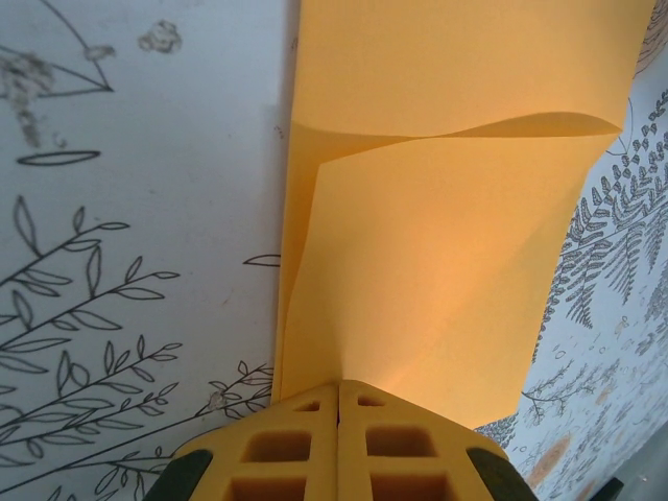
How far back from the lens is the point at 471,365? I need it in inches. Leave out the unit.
4.9
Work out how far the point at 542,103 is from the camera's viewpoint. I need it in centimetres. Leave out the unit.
9.1
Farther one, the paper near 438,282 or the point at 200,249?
paper near 438,282
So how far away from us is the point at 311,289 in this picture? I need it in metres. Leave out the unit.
0.075
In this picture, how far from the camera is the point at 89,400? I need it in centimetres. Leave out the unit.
6.1
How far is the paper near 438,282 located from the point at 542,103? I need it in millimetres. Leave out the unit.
46
